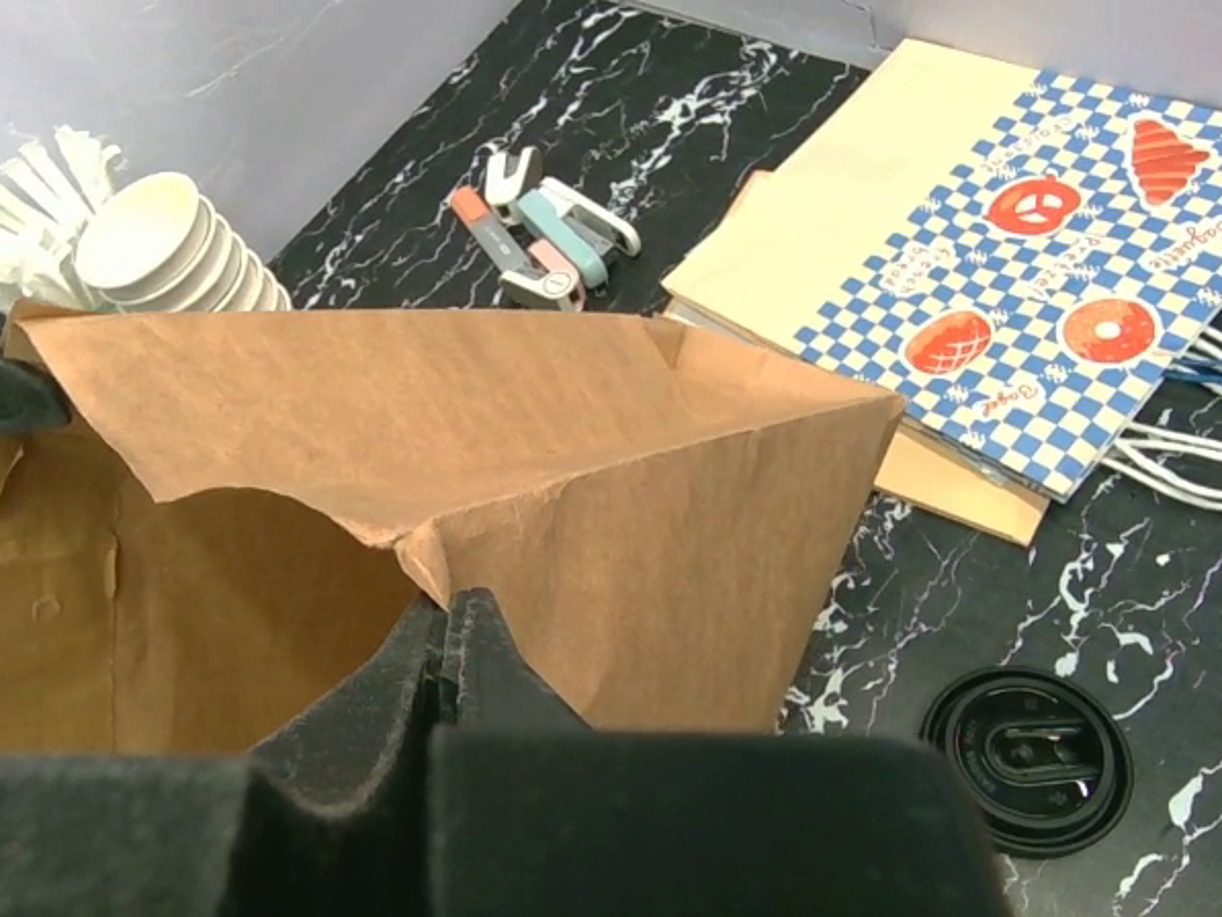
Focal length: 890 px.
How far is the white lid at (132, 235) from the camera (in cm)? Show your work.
True span ≈ 8.9 cm
Opposite edges: (84, 283), (189, 179)
Apparent span = sqrt((189 - 84)^2 + (283 - 179)^2) = 148 px
Distance from the camera = focal length * true span / apparent span = 890 * 8.9 / 148 = 53.5 cm
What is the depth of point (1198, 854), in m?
0.398
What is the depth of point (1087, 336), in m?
0.488
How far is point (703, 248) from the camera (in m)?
0.627
